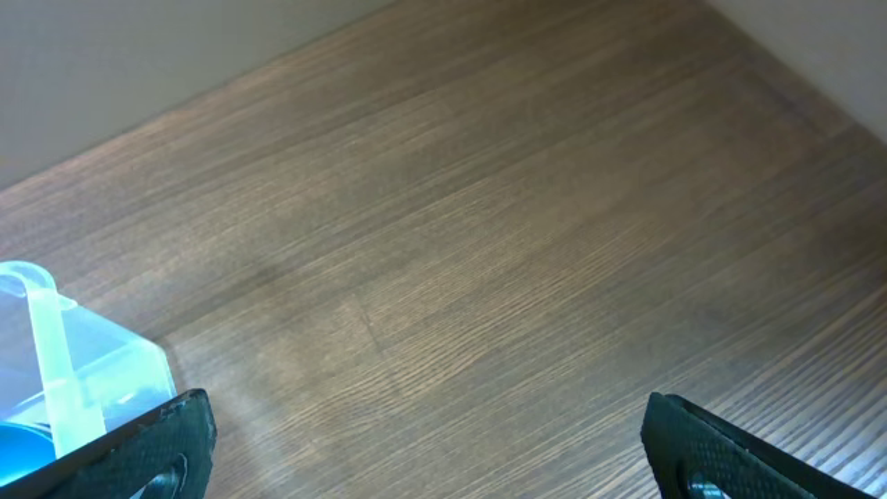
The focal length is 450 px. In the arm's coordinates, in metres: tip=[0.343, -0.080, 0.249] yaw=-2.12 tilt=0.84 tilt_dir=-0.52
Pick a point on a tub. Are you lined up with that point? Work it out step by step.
Tub: pixel (57, 362)
Spot straight below the gripper: (452, 435)
Gap right in the picture ~ -0.205 m
Gap up in the picture ~ 0.032 m
Picture right, in the arm's axes = (cos(yaw), sin(yaw)) = (cos(-2.12), sin(-2.12)) = (-0.522, -0.853)
Picture up, in the arm's axes = (-sin(yaw), cos(yaw)) = (0.853, -0.522)
Move = gap right * picture right + gap up * picture up = -0.205 * (-0.522, -0.853) + 0.032 * (0.853, -0.522) = (0.134, 0.158) m
Target = tip + move = (0.343, -0.080) + (0.134, 0.158) = (0.477, 0.078) m
Length of the move = sqrt(0.134**2 + 0.158**2) = 0.207 m
Lined up (within 0.02 m)? 0.207 >= 0.02, so no
